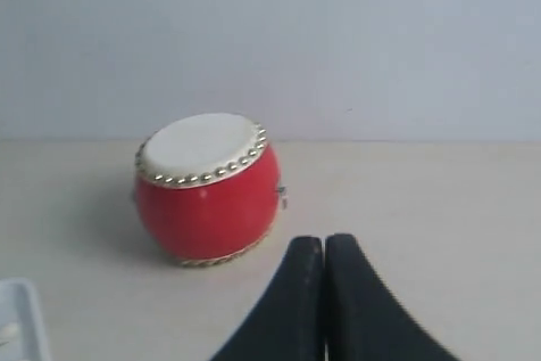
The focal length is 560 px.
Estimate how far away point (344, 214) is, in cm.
57.0
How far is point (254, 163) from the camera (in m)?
0.501
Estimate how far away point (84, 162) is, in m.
0.719
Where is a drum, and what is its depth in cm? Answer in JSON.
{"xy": [208, 189], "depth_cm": 48.0}
